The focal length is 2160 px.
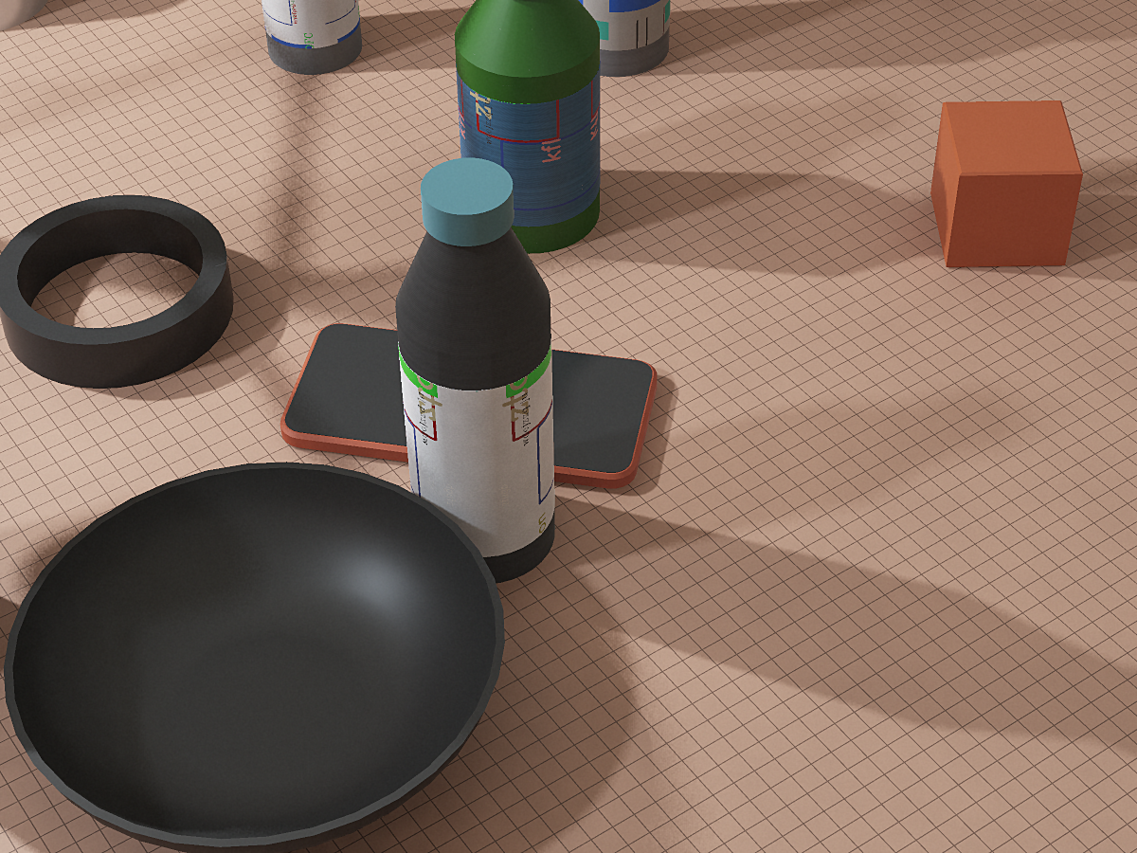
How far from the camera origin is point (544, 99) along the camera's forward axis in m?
0.878

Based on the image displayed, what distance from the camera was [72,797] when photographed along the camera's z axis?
2.233ft

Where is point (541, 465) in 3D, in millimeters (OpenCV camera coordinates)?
(-10, 14, 772)

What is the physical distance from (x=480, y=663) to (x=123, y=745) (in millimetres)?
125

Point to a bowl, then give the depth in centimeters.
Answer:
[255, 658], 76.9 centimeters

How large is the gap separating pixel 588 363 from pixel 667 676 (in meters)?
0.157

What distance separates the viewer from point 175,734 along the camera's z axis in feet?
2.443

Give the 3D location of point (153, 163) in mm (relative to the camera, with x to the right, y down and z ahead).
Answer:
(-188, -119, 982)

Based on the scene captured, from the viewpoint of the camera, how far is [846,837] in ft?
2.351

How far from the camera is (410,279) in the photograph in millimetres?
724

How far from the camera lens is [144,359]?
0.869 m

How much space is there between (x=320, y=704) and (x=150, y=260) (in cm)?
26.4

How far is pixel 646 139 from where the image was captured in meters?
0.991

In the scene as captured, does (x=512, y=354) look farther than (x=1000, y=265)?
No

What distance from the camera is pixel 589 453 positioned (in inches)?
32.85

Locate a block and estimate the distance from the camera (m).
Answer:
(1005, 183), 0.892 m

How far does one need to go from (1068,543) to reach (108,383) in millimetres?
383

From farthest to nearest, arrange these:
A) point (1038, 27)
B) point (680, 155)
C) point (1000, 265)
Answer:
point (1038, 27) > point (680, 155) > point (1000, 265)

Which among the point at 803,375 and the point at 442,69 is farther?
the point at 442,69
